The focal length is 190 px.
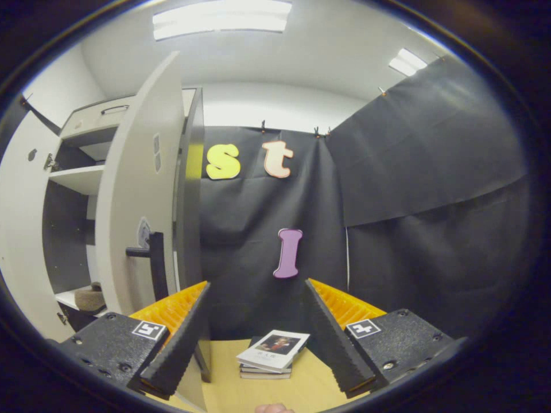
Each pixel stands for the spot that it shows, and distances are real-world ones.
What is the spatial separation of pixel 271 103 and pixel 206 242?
1291 mm

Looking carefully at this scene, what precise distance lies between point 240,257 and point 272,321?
0.44 m

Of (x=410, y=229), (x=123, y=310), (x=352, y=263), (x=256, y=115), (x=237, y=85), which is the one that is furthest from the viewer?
(x=237, y=85)

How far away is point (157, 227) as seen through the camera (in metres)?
0.22

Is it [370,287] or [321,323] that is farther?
[370,287]

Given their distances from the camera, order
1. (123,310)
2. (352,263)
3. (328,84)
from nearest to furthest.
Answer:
(123,310) → (352,263) → (328,84)

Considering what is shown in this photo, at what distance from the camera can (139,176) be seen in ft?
0.52

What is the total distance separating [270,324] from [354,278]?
522 millimetres

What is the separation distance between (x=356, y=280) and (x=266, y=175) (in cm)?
79.6

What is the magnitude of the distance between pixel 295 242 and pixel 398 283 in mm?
563

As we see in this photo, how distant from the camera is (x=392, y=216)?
690mm

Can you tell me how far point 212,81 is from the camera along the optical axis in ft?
4.44

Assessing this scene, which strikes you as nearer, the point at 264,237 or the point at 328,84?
the point at 264,237

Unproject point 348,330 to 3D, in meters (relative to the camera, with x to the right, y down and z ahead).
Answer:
(0.039, 0.069, 0.066)

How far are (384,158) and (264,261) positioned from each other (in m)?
0.81

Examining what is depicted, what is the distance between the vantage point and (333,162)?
1.03 metres

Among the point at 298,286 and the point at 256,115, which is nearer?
the point at 298,286

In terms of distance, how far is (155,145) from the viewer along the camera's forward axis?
20.2 centimetres

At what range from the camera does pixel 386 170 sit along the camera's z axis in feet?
2.36

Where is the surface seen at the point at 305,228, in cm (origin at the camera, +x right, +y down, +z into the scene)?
(15.7, 12.8, 93.4)

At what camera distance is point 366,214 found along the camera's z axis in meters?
0.83

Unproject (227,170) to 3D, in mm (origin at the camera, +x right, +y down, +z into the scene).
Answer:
(-249, -216, 928)

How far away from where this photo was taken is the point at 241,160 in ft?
3.17
